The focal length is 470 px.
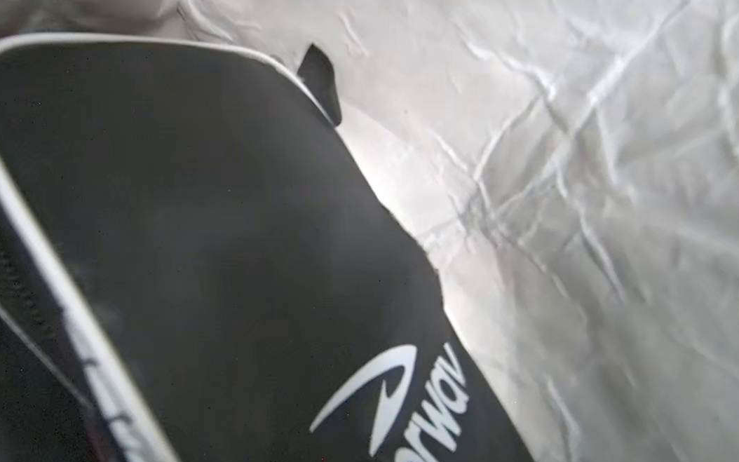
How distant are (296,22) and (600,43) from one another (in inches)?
4.81

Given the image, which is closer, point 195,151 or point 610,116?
point 195,151

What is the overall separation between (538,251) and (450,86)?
0.250 ft

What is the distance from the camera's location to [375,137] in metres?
0.24

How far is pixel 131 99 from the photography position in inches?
4.06

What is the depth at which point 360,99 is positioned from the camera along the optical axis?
23.2 cm

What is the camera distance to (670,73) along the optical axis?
0.514 feet

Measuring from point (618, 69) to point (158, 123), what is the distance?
14.4 cm

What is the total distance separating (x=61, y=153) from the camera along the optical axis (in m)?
0.07

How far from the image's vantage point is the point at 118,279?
7.2 centimetres

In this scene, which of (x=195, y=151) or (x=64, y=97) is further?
(x=195, y=151)

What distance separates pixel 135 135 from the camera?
96 mm

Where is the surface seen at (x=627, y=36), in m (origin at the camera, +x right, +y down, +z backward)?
(0.076, -0.056, -0.163)

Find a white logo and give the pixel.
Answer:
[390,417]

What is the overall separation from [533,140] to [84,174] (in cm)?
16.9

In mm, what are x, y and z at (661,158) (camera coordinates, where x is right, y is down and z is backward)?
(87, -21, -169)

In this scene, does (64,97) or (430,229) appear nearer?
(64,97)

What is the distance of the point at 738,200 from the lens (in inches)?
6.33
